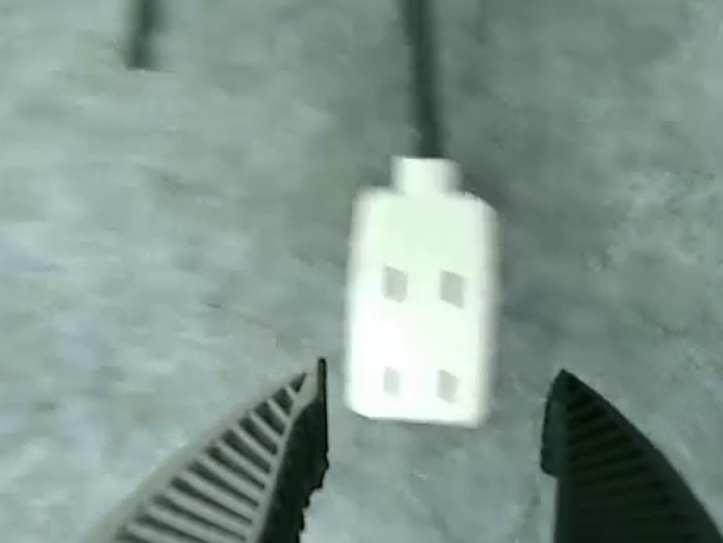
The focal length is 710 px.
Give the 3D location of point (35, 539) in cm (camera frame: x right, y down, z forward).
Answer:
(-7.8, 6.4, 17.6)

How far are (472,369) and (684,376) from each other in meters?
0.05

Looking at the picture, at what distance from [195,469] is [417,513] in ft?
0.28

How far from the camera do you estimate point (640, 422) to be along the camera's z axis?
15.8cm

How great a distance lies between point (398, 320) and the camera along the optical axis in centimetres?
14.1

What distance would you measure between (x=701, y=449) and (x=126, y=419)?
131mm

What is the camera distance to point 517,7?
0.474ft

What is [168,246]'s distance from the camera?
0.16m

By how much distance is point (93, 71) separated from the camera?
0.506 ft

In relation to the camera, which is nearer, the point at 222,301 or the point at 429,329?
the point at 429,329

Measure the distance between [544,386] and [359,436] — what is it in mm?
44

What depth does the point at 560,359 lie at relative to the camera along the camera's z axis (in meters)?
0.16

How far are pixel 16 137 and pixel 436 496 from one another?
0.12 metres

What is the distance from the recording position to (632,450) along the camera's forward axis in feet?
0.33

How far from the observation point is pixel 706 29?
0.470ft

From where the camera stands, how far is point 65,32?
0.502 ft

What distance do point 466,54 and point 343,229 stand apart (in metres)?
0.04

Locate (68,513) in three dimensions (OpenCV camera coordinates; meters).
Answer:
(-0.070, 0.057, 0.174)

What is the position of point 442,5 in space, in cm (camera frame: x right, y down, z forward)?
(1.7, -5.4, 14.6)

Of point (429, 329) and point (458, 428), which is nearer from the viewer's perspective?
point (429, 329)
